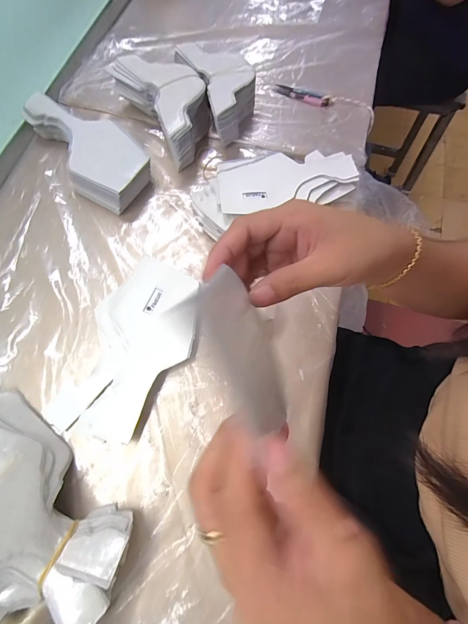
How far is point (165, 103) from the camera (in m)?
0.432
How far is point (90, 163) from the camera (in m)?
0.411
